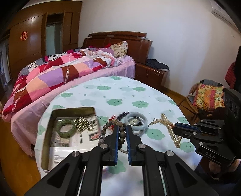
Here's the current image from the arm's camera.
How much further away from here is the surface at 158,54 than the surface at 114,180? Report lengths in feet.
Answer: 4.4
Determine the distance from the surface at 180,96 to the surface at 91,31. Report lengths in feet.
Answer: 9.9
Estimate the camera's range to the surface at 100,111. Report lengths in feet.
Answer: 1.1
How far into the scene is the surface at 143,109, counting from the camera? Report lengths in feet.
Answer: 1.2
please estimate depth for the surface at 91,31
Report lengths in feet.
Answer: 6.9
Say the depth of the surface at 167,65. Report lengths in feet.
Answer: 4.9
